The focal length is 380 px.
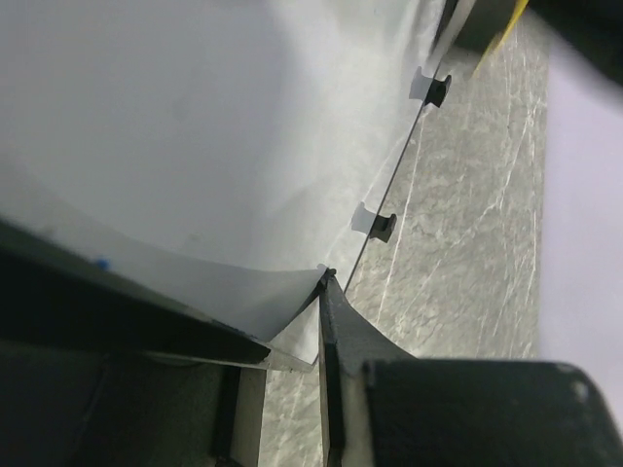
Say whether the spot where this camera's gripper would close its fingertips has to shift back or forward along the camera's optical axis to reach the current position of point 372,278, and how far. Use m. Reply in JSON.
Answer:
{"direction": "forward", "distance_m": 0.190}

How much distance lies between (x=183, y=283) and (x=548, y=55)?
0.709m

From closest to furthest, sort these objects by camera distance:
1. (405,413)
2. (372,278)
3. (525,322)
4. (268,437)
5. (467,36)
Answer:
(405,413) < (268,437) < (467,36) < (372,278) < (525,322)

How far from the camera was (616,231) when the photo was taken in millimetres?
609

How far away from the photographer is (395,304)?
1.199 feet

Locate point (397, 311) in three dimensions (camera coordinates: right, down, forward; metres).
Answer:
(0.085, 0.073, 0.369)

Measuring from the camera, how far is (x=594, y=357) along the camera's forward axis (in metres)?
0.649

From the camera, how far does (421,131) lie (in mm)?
378

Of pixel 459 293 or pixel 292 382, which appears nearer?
pixel 292 382

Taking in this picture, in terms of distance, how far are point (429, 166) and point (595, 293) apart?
0.467 metres

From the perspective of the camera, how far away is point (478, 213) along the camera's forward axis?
1.555 ft

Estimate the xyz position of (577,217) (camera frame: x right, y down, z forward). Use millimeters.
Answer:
(459, -32, 646)

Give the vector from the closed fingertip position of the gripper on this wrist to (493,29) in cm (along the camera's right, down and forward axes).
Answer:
(5.8, -7.6, -4.3)

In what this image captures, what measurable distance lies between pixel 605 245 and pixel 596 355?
19.1cm

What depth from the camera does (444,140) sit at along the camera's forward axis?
40.8cm

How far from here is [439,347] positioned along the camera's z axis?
1.412ft

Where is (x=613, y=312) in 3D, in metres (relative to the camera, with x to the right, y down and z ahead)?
(0.501, 0.127, 0.621)

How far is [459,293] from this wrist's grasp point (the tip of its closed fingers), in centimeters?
36.1

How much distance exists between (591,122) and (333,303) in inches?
28.27

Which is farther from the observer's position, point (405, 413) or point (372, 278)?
point (372, 278)

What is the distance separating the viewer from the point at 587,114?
2.043ft

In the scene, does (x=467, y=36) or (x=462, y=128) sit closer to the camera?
(x=467, y=36)

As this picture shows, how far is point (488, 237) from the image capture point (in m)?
0.498

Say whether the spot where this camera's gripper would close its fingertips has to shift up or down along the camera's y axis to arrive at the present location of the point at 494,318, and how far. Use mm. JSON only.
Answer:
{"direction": "down", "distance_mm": 98}

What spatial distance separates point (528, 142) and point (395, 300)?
1.263 feet

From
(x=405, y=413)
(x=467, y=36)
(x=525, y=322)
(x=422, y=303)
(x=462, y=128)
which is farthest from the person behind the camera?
(x=525, y=322)

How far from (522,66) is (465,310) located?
364mm
